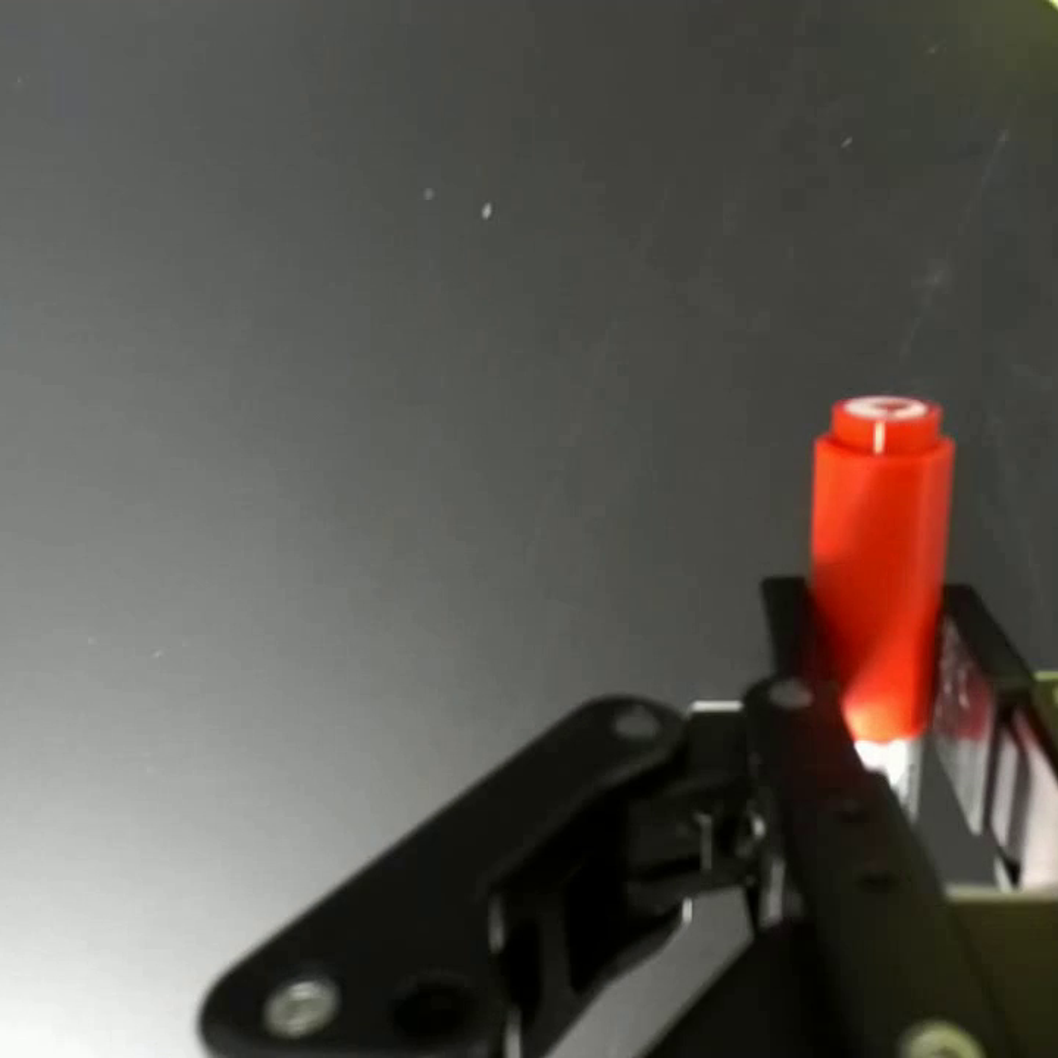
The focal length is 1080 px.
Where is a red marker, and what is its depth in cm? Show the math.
Location: (882, 453)
Edges: (812, 564), (942, 573)
Apparent span = √((942 - 812)² + (573 - 564)²) = 130 px
True span ≈ 1.9 cm
Distance from the camera = focal length · true span / apparent span = 1080 · 1.9 / 130 = 15.8 cm
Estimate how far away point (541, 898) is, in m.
0.099
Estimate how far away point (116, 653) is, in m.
0.246
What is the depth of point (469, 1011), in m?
0.084
